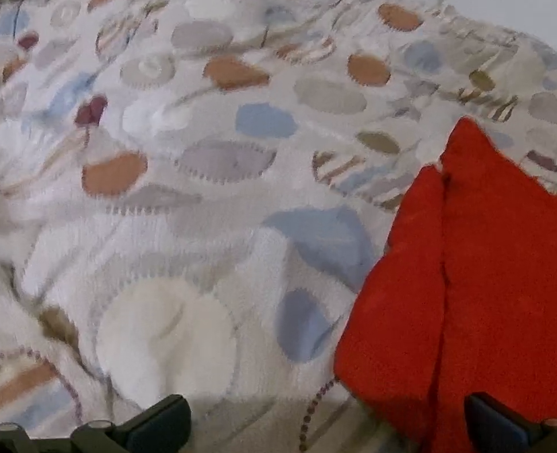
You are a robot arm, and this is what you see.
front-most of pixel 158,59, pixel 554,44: pixel 158,59
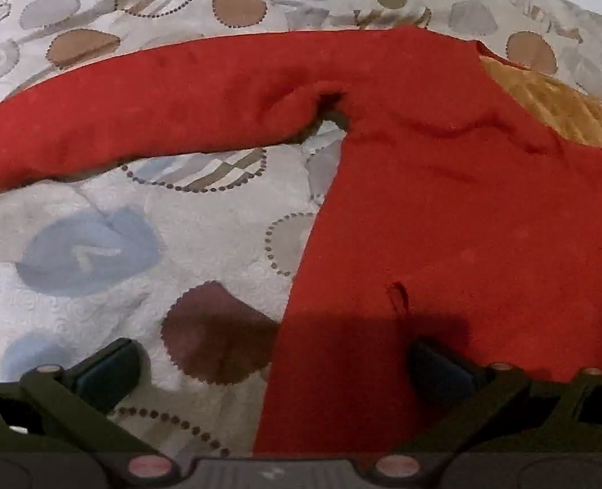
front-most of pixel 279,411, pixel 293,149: pixel 279,411
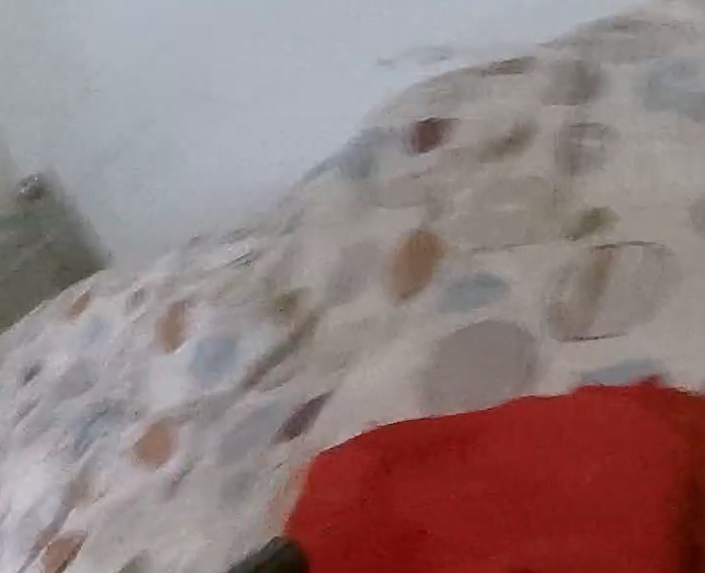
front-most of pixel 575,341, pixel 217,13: pixel 575,341
